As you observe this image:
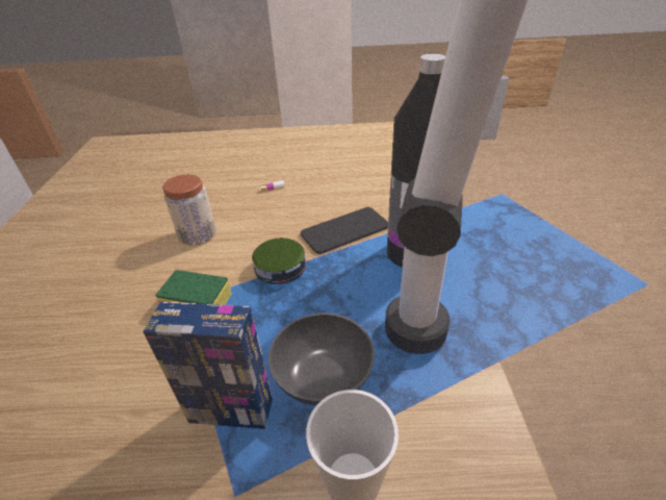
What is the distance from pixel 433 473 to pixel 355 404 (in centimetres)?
11.9

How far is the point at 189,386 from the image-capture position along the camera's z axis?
0.429 metres

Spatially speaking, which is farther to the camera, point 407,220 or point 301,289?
point 301,289

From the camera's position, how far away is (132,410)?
1.624ft

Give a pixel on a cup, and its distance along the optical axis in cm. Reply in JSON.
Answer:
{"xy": [352, 443], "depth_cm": 43.2}

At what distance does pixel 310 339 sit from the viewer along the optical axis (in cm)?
54.9

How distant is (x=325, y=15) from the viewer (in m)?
1.785

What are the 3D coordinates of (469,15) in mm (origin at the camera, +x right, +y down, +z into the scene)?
(103, -177, 312)

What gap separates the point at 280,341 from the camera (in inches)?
20.58

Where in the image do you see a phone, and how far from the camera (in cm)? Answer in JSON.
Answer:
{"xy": [343, 229], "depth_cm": 75.0}

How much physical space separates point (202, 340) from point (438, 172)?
0.269m

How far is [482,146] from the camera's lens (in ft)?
8.214

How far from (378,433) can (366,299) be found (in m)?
0.244

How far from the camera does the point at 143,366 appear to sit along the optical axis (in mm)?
545

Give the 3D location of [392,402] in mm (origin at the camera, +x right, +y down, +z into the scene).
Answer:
(71, 181, 490)

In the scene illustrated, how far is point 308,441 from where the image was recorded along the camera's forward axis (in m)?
0.356

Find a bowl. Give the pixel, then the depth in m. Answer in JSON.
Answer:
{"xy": [321, 357], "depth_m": 0.539}

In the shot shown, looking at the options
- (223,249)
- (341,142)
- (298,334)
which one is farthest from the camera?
(341,142)

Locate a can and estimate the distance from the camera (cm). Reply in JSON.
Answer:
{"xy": [279, 260], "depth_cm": 64.6}

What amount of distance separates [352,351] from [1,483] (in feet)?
1.324

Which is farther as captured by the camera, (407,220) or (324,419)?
(407,220)
